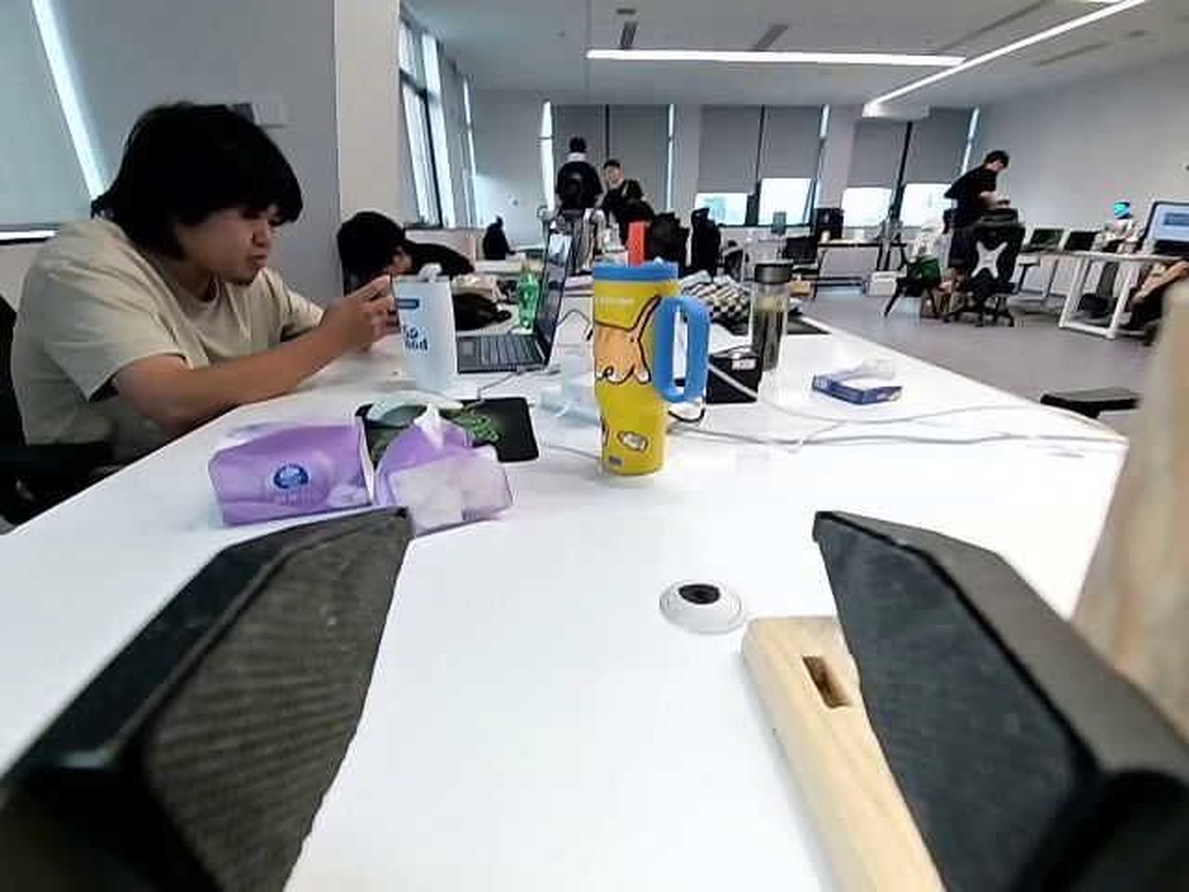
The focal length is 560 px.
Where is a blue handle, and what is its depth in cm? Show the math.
Position in the image: (695, 311)
Endpoints: (680, 296), (680, 402)
Apparent span = 402 - 296 = 106 px
Actual span: about 9.6 cm
Distance = focal length * actual span / apparent span = 560 * 9.6 / 106 = 50.7 cm
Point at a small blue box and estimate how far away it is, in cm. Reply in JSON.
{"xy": [844, 385], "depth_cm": 83.1}
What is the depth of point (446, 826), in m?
0.238
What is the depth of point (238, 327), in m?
1.004
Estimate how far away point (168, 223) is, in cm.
86.4
